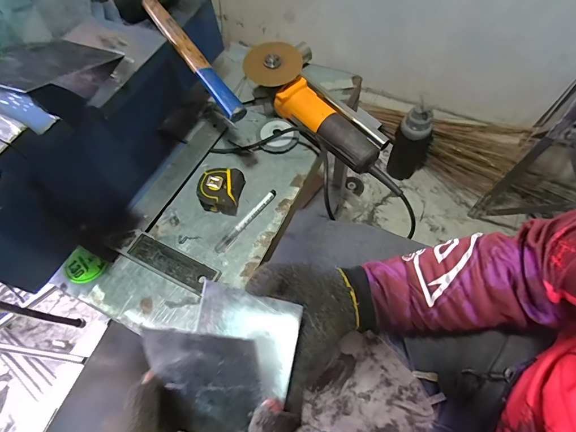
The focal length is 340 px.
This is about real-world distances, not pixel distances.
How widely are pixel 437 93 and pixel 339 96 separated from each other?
0.856 m

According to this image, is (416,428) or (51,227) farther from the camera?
(416,428)

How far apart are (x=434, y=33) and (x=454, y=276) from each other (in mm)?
1295

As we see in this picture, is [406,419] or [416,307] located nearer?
[416,307]

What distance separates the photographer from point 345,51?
1375 millimetres

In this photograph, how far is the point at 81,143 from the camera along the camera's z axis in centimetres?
44.7

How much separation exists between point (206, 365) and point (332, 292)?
0.155 m

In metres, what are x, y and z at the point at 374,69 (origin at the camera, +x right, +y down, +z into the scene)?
(0.357, -0.607, 1.412)

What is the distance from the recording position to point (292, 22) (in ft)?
4.417

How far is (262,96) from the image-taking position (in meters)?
0.681

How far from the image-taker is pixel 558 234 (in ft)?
1.044

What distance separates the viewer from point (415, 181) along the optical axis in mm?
1182

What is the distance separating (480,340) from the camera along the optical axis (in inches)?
16.12

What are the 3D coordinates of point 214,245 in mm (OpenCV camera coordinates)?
(-114, 46, 532)

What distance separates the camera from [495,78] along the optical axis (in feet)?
3.974

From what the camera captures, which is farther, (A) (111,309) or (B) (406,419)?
(B) (406,419)

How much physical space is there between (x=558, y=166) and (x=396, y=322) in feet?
3.495

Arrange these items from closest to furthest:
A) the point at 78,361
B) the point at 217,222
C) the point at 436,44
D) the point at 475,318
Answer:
1. the point at 475,318
2. the point at 217,222
3. the point at 78,361
4. the point at 436,44

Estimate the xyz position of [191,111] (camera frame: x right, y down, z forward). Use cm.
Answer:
(-19.0, -20.6, 67.3)

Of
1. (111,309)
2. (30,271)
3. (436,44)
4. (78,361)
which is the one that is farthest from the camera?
(436,44)

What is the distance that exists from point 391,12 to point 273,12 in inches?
17.51

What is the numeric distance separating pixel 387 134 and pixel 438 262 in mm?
933

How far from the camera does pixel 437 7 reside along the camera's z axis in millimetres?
1219
